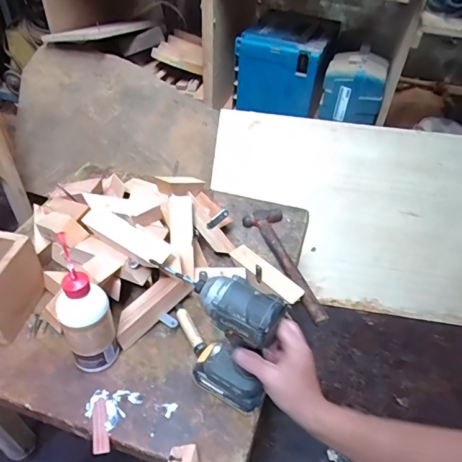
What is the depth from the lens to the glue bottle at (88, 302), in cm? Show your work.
Opposite edges: (57, 233), (111, 365)
Actual size across the line of sight: about 20.7 cm
Size in pixels = sqrt((111 - 57)^2 + (365 - 233)^2) = 143 px
Focal length: about 400 px
Depth = focal length * actual size / size in pixels = 400 * 20.7 / 143 = 57.9 cm
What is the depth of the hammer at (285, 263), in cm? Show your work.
Opposite edges: (252, 213), (328, 316)
Actual size across the line of sight: about 26.6 cm
Size in pixels = sqrt((328 - 252)^2 + (316 - 213)^2) = 128 px
Depth = focal length * actual size / size in pixels = 400 * 26.6 / 128 = 83.1 cm
